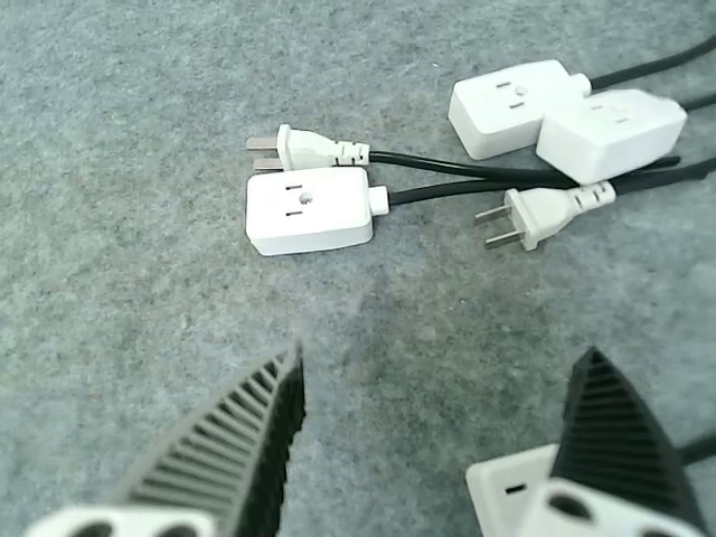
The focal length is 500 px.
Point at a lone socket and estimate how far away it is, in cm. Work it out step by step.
Location: (308, 210)
Edge pixels: (246, 216), (386, 203)
Apparent span = √((386 − 246)² + (216 − 203)²) = 141 px
Physical span ≈ 5.5 cm
Distance from the camera = focal length × physical span ÷ apparent span = 500 × 5.5 ÷ 141 = 19.5 cm
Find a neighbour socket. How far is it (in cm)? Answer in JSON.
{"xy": [610, 132], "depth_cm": 18.1}
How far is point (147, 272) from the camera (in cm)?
21.4
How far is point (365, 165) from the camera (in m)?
0.212
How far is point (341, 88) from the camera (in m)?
0.241
